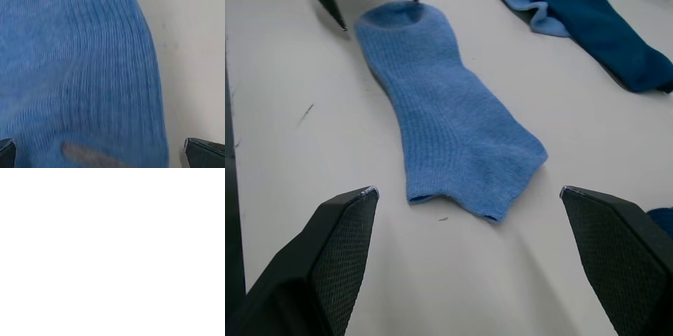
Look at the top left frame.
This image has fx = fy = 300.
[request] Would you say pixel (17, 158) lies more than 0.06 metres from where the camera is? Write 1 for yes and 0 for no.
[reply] 1
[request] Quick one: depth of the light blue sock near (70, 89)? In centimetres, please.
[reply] 10 centimetres
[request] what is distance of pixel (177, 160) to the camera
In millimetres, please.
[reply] 104 millimetres
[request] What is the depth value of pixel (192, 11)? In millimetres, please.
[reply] 138 millimetres
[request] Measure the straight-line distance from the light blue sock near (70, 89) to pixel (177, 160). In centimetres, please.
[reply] 4 centimetres
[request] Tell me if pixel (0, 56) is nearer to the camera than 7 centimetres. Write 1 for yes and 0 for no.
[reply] 0
